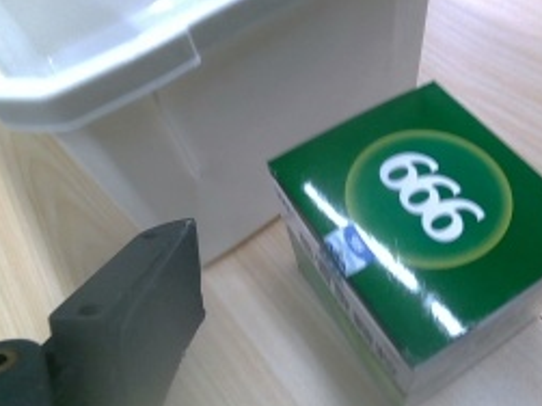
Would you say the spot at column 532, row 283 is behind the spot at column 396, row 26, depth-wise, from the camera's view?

nope

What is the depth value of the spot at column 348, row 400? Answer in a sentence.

Looking through the camera, the spot at column 348, row 400 is about 18.7cm away.

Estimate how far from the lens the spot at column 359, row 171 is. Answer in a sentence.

The z-distance from the camera to the spot at column 359, row 171 is 15.7cm.

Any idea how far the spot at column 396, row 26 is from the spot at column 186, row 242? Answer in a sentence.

The real-world distance between the spot at column 396, row 26 and the spot at column 186, row 242 is approximately 14.0cm.

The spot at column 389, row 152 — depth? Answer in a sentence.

The camera depth at the spot at column 389, row 152 is 15.9cm.

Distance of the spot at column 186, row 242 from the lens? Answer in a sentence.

The distance from the camera to the spot at column 186, row 242 is 9.5cm.

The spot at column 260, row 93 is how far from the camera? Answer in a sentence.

The estimated depth of the spot at column 260, row 93 from the camera is 17.1cm.

